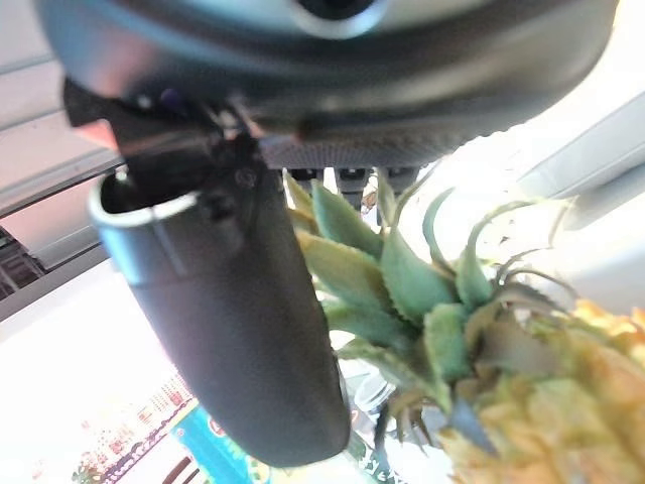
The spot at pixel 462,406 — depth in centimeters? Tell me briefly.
About 10.1 centimeters from the camera.
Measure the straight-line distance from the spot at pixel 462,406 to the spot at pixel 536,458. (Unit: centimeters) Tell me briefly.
They're about 3.3 centimeters apart.
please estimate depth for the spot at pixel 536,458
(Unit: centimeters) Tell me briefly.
Around 10.2 centimeters.
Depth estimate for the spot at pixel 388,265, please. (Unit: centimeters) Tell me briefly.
Maybe 11.5 centimeters.
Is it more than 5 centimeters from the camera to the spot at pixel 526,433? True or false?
True.
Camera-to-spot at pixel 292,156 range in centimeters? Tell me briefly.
Close to 7.0 centimeters.
